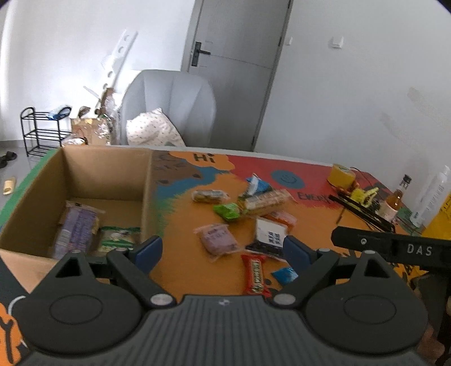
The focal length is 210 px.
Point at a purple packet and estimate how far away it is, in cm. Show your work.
Position in the image: (218, 239)
Edges: (204, 247), (230, 232)
Size in pixels = √((230 − 204)² + (247 − 232)²) = 30 px
Actual size ≈ 4.2 cm
Distance from the camera = focal length × actual size ÷ size in pixels = 210 × 4.2 ÷ 30 = 29.4 cm
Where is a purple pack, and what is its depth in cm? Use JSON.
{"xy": [75, 228], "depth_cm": 21.5}
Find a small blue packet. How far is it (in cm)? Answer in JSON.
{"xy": [285, 274], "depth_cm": 26.5}
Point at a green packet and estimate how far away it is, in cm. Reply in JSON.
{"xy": [227, 211], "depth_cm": 34.0}
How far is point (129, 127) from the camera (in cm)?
84.4
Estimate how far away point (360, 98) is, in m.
0.858
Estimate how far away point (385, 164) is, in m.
0.740
